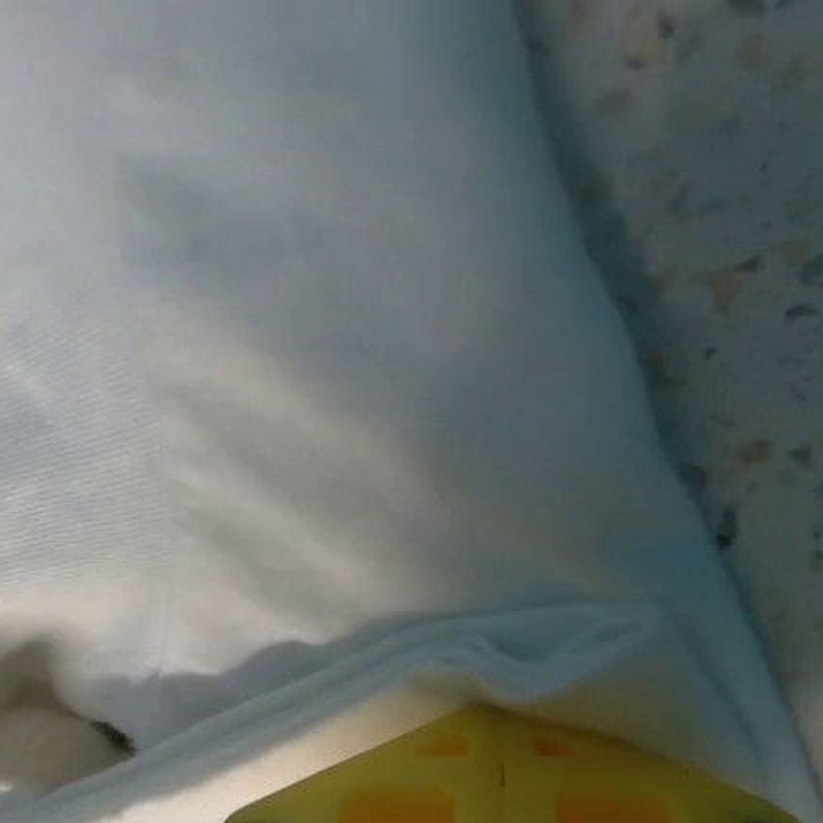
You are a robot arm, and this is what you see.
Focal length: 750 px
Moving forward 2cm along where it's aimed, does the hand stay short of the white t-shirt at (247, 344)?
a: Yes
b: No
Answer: b
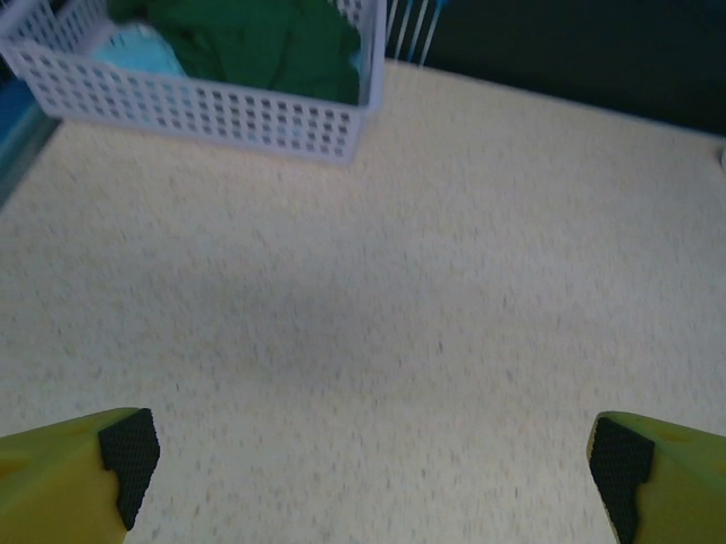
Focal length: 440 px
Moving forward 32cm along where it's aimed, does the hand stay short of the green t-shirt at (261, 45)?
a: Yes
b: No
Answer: a
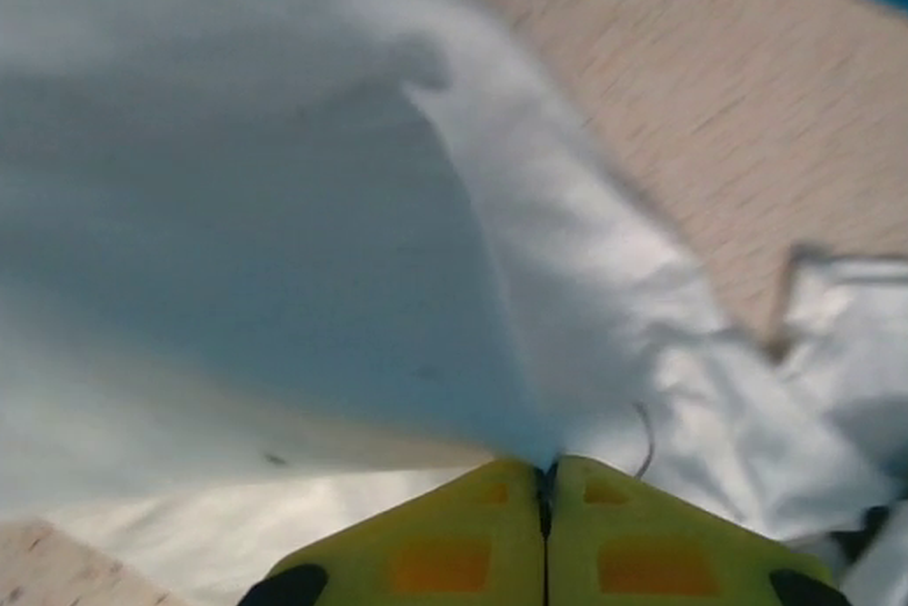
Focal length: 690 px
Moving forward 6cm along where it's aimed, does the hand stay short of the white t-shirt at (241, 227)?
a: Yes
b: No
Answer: a
